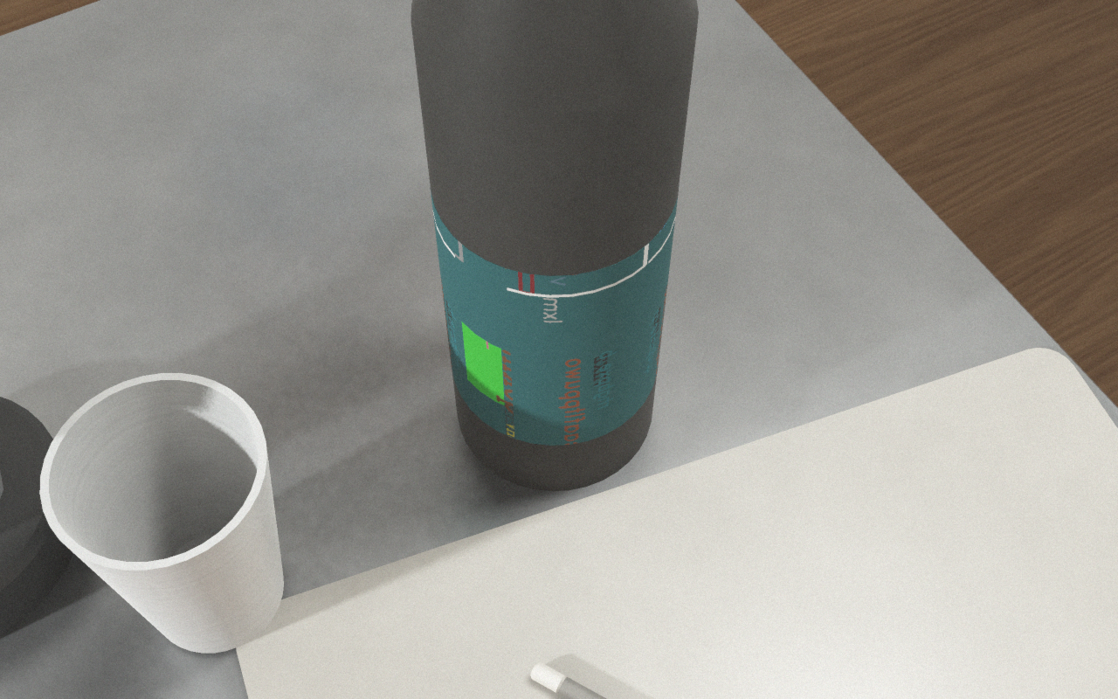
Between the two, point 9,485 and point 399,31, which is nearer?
point 9,485

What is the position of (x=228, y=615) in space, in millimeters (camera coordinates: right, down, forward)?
(-124, 100, 508)

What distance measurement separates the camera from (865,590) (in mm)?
556

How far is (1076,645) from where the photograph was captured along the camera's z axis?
1.781 feet

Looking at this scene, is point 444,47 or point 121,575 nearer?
point 444,47

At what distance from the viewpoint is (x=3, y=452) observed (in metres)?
0.553

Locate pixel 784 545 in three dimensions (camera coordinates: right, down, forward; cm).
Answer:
(9.5, 8.2, 56.7)

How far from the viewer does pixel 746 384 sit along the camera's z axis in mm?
613

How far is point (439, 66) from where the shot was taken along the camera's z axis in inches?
15.64

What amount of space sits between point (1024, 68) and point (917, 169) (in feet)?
0.776

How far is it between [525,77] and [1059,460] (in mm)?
331

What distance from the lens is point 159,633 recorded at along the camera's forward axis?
0.547 m

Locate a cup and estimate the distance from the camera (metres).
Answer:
[169,500], 0.539 metres

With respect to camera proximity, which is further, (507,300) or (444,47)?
(507,300)

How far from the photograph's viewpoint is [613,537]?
0.569 meters

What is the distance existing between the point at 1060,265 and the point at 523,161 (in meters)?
1.295

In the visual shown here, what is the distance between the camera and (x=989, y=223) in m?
1.593

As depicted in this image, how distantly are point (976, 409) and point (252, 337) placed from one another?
1.085 ft
